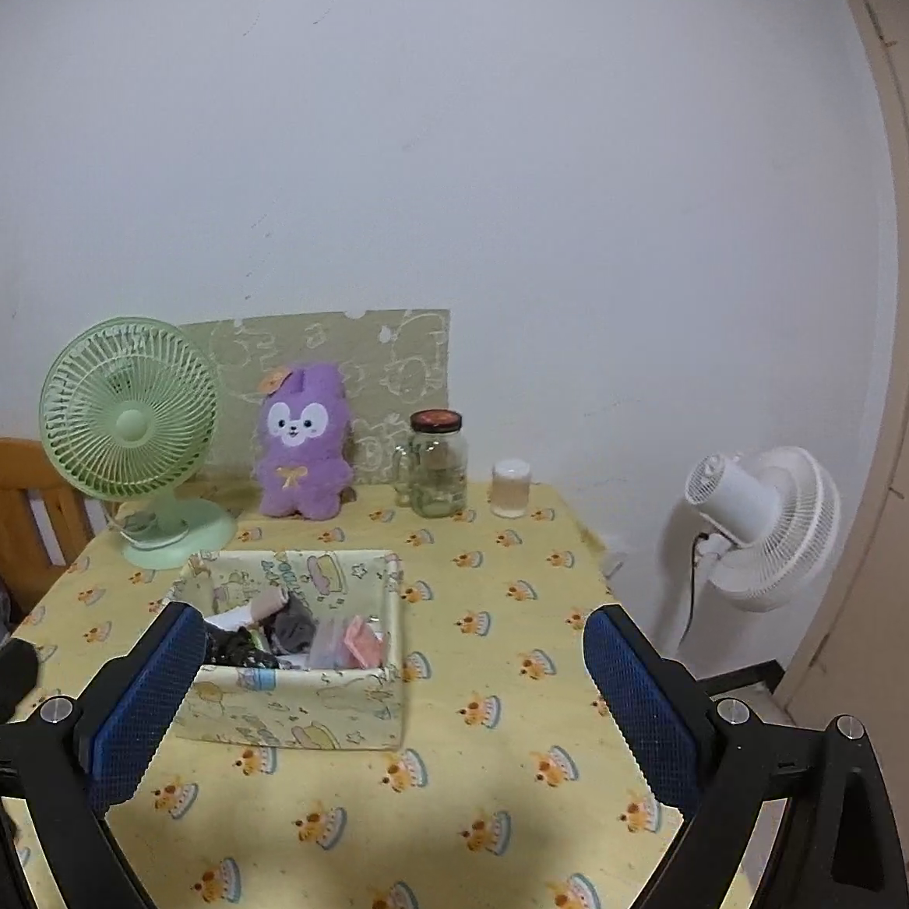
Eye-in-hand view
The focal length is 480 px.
Horizontally in the image, the pale fabric storage box at pixel (261, 708) is, relative to the white fan at pixel (771, 504), to the left.
direction to move the white fan at pixel (771, 504) to reach the purple plush, left or right: left
To reach the purple plush, the green desk fan at pixel (126, 413) would have to move horizontally in the image, toward the right.
the on-screen vertical direction for getting the pale fabric storage box at pixel (261, 708) to the white fan at pixel (771, 504) is up
the depth move for the green desk fan at pixel (126, 413) to reach the purple plush, relative to the camera, is farther
